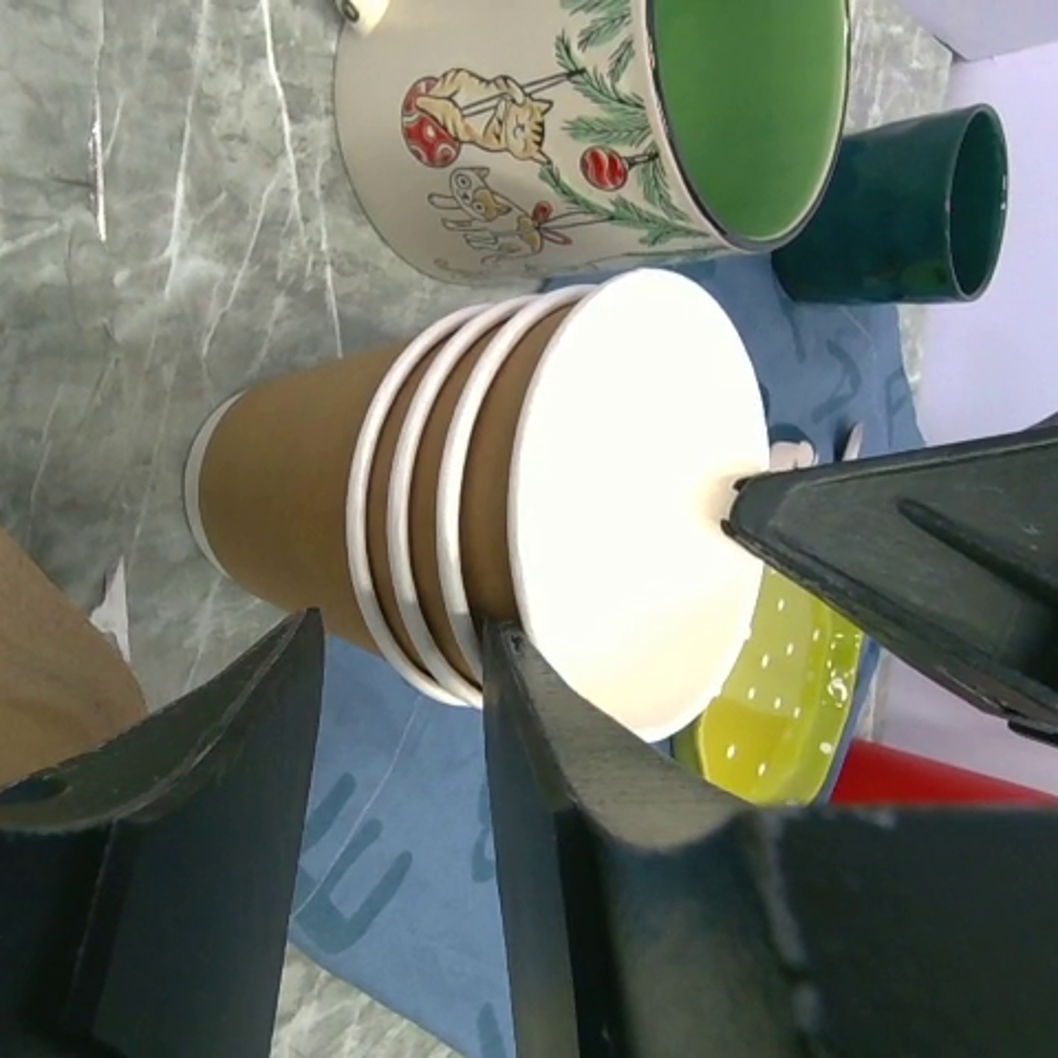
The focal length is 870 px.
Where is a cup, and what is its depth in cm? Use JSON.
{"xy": [909, 221], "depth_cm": 39.1}
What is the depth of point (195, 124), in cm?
22.7
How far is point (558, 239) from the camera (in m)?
0.234
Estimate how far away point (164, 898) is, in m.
0.068
